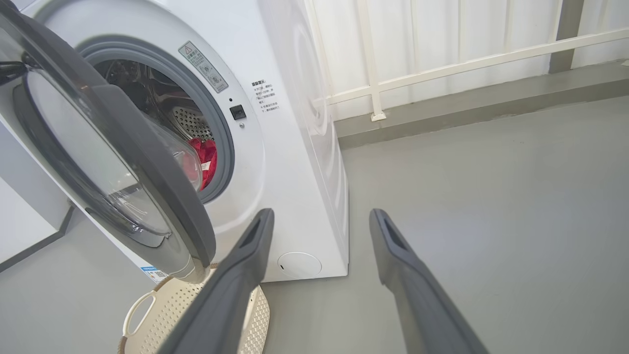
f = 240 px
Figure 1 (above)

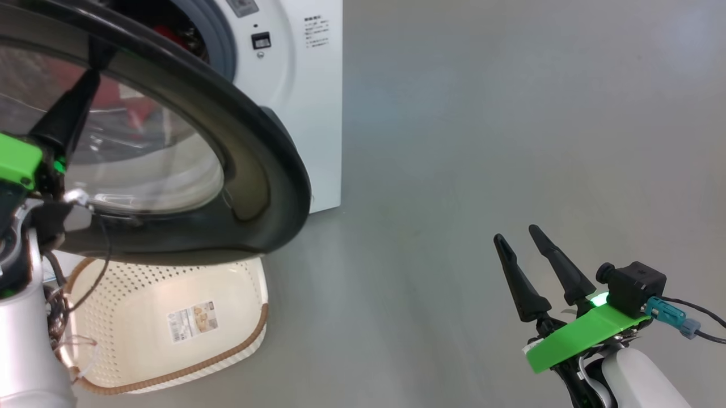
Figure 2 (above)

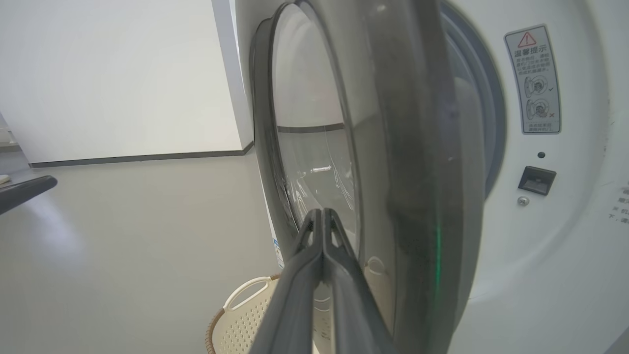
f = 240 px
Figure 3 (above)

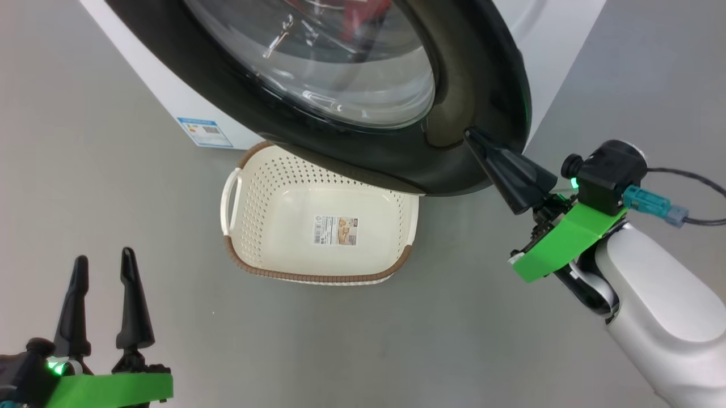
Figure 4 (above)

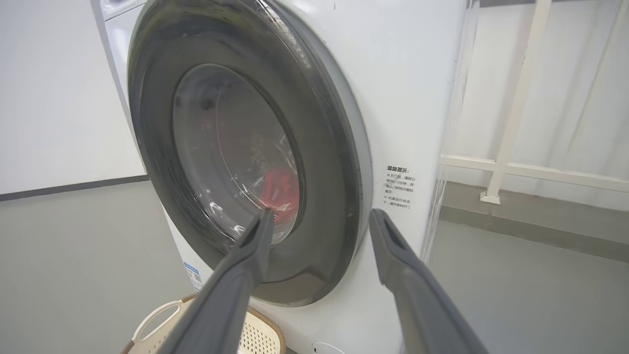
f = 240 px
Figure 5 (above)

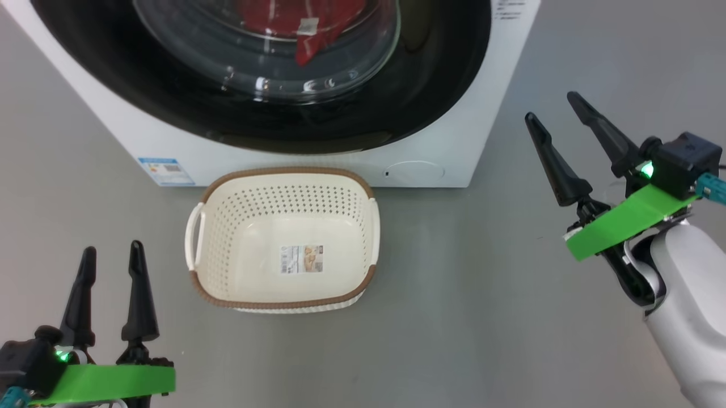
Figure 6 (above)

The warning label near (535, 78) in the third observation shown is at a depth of 165 millimeters.
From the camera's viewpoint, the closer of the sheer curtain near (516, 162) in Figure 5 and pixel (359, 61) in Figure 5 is pixel (359, 61) in Figure 5.
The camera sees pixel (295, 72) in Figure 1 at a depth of 396 millimeters.
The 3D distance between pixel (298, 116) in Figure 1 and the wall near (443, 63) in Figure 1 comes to 938 millimeters.
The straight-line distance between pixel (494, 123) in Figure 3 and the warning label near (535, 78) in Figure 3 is 41 millimeters.
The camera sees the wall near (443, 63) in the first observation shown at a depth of 998 millimeters.
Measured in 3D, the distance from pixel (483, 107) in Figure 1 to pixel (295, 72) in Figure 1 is 921 millimeters.
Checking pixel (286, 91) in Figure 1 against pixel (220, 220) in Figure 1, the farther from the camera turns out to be pixel (220, 220) in Figure 1.
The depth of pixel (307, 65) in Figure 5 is 202 millimeters.
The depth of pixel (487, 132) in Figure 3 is 201 millimeters.
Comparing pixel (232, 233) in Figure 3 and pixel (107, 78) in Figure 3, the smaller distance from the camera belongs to pixel (232, 233) in Figure 3.
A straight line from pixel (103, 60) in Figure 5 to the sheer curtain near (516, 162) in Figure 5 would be 1973 millimeters long.
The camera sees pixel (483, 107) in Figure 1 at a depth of 950 millimeters.
